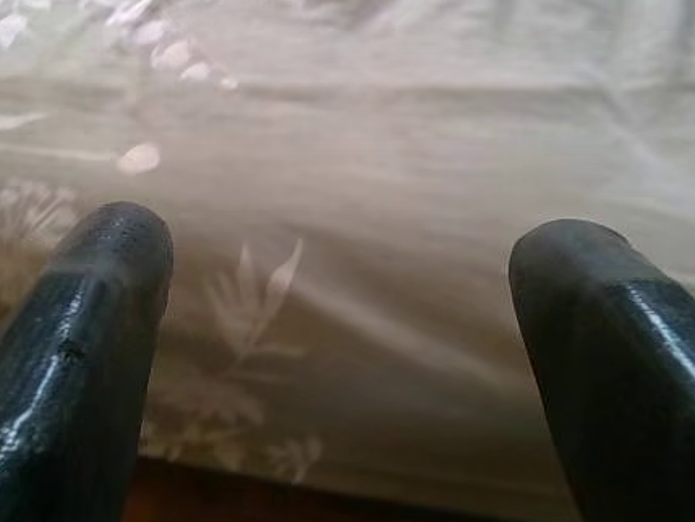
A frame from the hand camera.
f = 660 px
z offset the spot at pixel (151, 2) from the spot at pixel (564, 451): 29.6 cm
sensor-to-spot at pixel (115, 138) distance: 34.1 cm
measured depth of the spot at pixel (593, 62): 37.1 cm
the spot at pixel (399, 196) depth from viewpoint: 32.9 cm
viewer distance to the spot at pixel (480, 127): 34.8 cm
